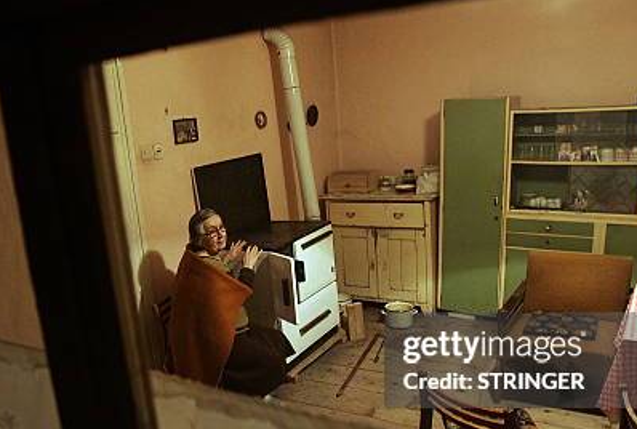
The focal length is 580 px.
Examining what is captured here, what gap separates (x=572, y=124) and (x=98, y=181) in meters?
4.17

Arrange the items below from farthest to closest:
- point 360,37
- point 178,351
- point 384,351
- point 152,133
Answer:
point 360,37
point 384,351
point 152,133
point 178,351

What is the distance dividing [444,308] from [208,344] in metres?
2.48

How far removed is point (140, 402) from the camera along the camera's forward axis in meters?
0.67

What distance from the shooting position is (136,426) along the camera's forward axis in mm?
670

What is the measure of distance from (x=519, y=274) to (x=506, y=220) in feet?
1.36

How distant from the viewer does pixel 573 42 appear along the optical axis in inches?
169

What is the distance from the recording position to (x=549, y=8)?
4.31m

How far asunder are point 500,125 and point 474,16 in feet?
3.12

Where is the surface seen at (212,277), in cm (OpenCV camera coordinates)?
(-50, 30, 266)

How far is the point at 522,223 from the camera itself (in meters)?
4.26

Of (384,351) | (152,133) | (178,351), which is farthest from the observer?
(384,351)

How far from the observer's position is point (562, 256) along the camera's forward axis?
128 inches

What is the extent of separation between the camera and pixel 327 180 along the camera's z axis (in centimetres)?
494

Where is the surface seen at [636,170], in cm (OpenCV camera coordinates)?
(215, -29, 403)

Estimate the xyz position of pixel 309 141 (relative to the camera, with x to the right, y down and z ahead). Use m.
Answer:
(-0.08, -0.60, 4.81)

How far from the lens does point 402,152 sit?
5.03 meters

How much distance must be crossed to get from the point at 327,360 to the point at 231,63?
212cm

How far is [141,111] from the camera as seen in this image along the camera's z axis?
3.24 metres

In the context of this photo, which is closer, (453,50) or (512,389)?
(512,389)

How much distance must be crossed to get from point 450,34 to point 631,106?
4.70 feet

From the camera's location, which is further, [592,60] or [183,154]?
[592,60]

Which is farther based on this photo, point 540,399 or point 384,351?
point 384,351
